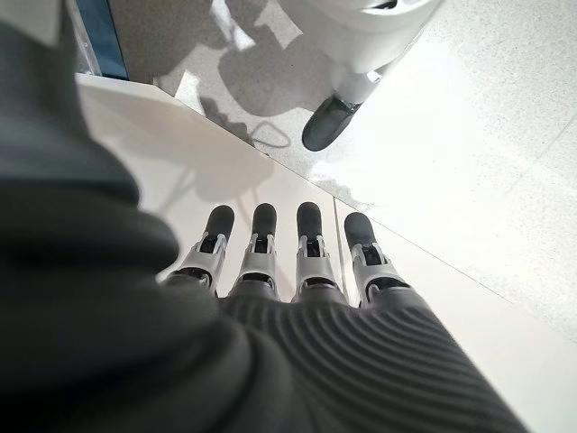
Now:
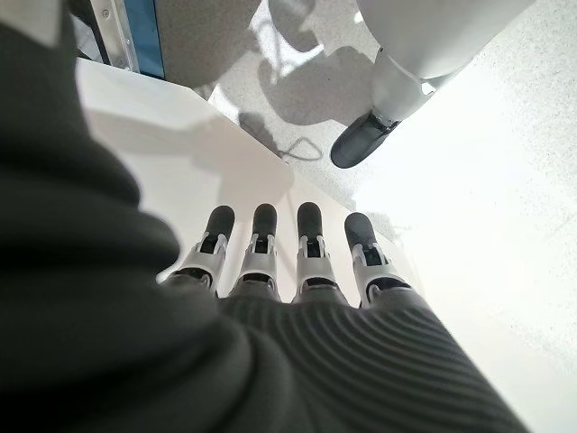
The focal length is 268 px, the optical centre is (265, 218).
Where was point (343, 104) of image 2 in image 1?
[309, 88]
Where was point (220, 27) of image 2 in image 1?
[178, 20]
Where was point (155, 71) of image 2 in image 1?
[117, 72]
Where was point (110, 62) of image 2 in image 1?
hidden
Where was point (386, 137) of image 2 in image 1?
[351, 117]
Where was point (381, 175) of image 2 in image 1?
[351, 154]
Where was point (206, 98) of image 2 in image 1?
[172, 94]
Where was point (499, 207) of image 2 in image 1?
[458, 172]
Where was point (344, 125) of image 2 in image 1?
[312, 110]
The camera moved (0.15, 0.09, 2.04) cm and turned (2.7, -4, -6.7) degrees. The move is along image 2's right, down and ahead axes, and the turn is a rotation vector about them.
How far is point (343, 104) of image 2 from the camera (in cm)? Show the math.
Same point in image 1: (309, 88)
Lens distortion: small
Without the rotation = (309, 88) rotated by (-2.7, 4, 6.7) degrees = (341, 108)
Disparity in y = 108 − 104 = 4 px, too small to triangulate
Depth ≈ 49.9 cm
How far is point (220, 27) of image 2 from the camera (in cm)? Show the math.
Same point in image 1: (178, 20)
Lens distortion: small
Without the rotation = (178, 20) rotated by (-2.7, 4, 6.7) degrees = (222, 35)
Disparity in y = 35 − 27 = 8 px, too small to triangulate
Depth ≈ 51.9 cm
